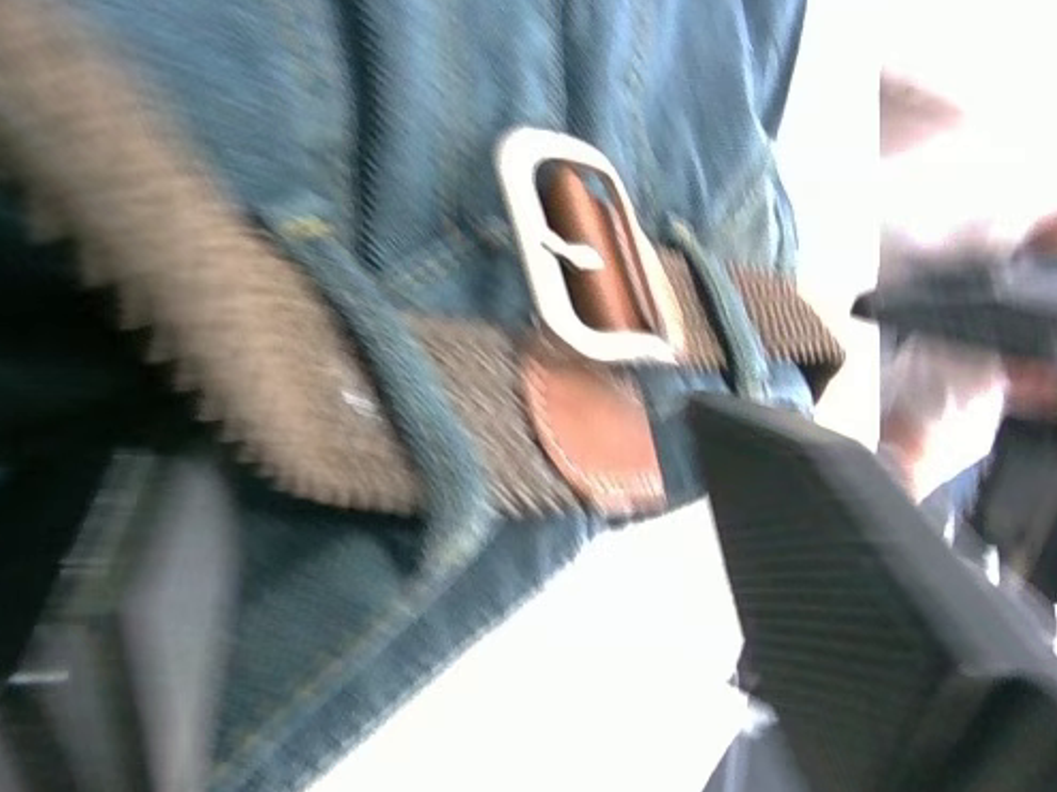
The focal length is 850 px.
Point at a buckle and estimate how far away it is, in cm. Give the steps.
Pixel: (611, 252)
Edges: (535, 128), (628, 362)
Span in pixels = √((628 - 535)² + (362 - 128)²) = 252 px
True span ≈ 4.1 cm
Depth = focal length · true span / span in pixels = 850 · 4.1 / 252 = 13.8 cm
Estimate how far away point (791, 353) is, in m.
0.199
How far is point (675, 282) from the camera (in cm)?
16.6
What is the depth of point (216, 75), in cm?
9.2
